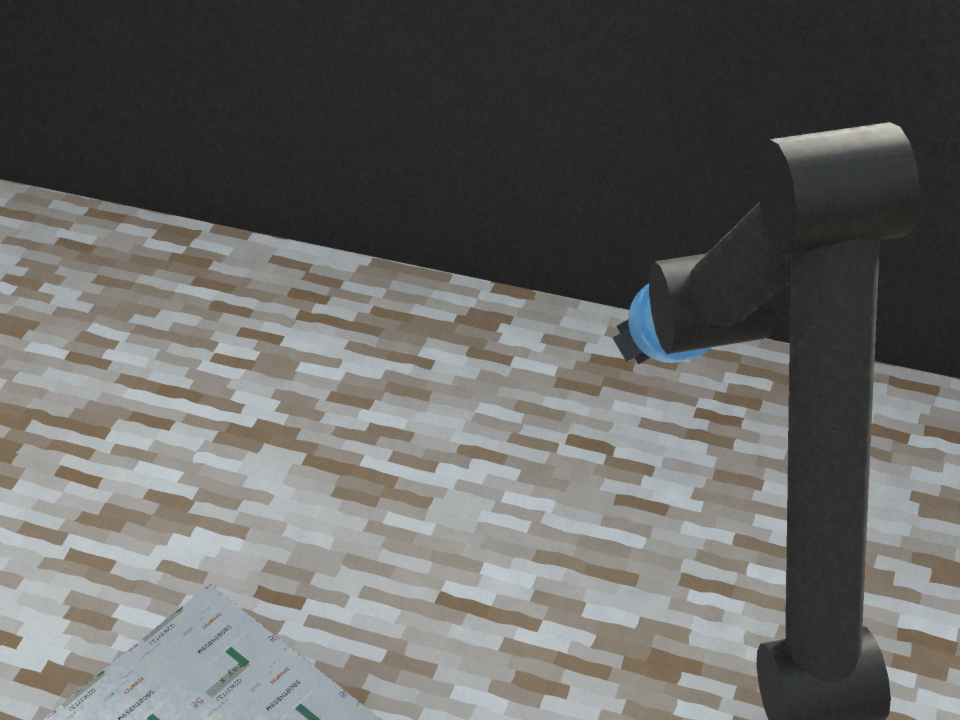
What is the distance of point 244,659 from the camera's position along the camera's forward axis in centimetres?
106.1

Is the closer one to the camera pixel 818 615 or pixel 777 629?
pixel 818 615

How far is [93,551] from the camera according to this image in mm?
1205

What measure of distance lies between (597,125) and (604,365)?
21.2 centimetres

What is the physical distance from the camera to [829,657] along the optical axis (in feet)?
2.879

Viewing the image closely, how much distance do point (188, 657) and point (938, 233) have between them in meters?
0.660

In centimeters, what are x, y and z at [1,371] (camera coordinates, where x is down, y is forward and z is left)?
(1.0, 135.3, 42.2)

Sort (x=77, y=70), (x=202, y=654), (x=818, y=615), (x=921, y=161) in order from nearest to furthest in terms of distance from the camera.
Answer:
(x=818, y=615) < (x=202, y=654) < (x=921, y=161) < (x=77, y=70)

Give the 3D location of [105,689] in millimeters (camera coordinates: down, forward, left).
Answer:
(225, 1047, 256)

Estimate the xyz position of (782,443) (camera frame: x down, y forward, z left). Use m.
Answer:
(0.069, 1.262, -0.249)

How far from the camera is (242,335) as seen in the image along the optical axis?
1.376m

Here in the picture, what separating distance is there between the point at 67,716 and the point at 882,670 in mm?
534

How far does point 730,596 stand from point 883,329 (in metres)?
0.293

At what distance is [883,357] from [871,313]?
1.835 ft

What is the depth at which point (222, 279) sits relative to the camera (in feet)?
4.694

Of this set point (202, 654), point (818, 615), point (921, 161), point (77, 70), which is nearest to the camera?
point (818, 615)

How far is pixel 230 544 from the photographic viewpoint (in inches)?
47.46

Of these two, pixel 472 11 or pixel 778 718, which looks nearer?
pixel 778 718

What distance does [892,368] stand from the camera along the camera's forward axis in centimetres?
131.9

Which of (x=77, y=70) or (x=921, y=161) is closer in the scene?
(x=921, y=161)

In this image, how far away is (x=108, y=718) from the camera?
3.381 feet

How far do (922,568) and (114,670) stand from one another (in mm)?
601

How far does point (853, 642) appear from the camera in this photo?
0.879 metres
